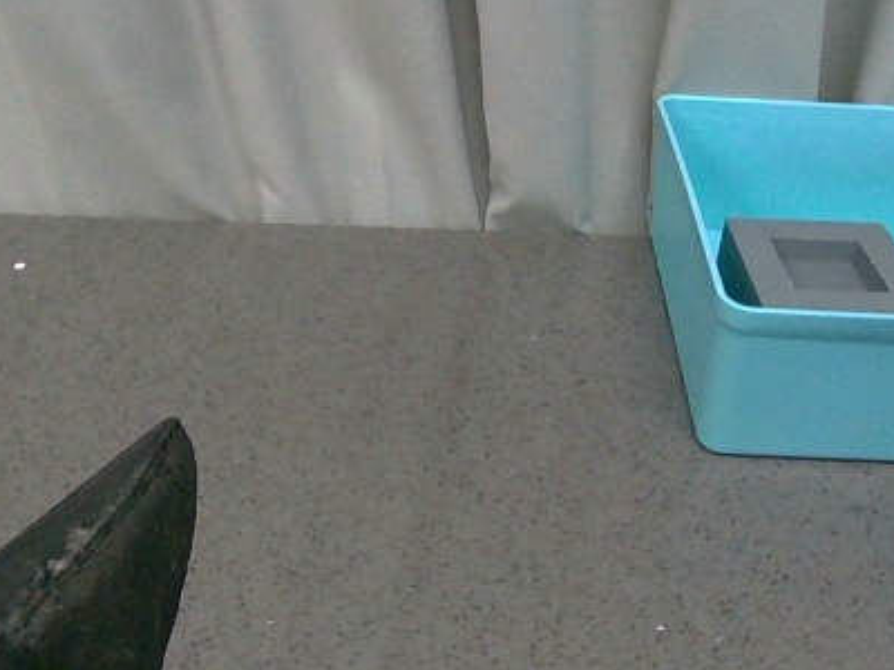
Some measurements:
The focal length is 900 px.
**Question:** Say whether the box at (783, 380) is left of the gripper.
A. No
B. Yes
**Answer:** A

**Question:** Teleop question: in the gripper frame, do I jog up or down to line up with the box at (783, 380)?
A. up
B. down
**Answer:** B

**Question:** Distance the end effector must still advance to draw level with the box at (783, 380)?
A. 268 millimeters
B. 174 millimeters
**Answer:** A

